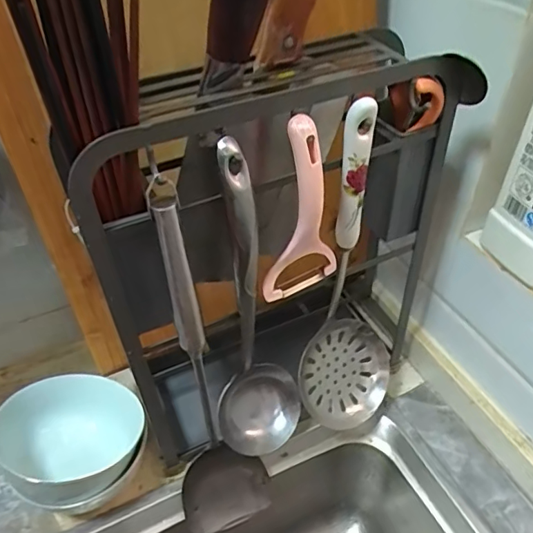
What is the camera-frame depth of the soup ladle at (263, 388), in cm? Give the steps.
Opposite edges: (235, 140), (237, 453)
Real span across the line of sight ≈ 26.4 cm
Span in the image = sqrt((237 - 235)^2 + (453 - 140)^2) = 313 px
Focal length ≈ 500 px
Distance from the camera = focal length * real span / span in the image = 500 * 26.4 / 313 = 42.2 cm
